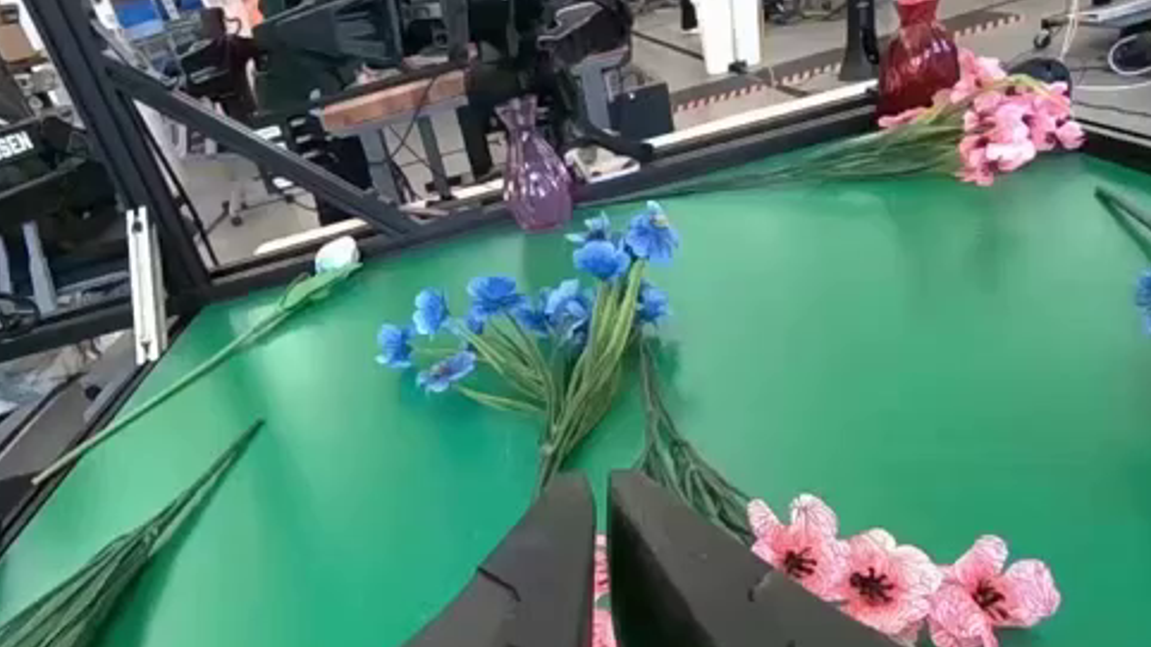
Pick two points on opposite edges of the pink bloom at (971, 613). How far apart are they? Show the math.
True size ≈ 4.0 cm
Edge pixels: (936, 645), (1033, 561)
Size in pixels = √((1033 - 936)² + (645 - 561)²) = 128 px
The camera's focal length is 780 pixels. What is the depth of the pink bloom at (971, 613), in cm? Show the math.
Distance from the camera = focal length × true size / size in pixels = 780 × 4.0 / 128 = 24.4 cm
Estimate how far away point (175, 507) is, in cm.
41.7
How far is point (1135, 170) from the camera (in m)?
0.485
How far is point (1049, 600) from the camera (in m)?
0.227
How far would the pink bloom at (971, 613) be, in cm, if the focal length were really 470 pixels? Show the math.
Distance from the camera = focal length × true size / size in pixels = 470 × 4.0 / 128 = 14.7 cm
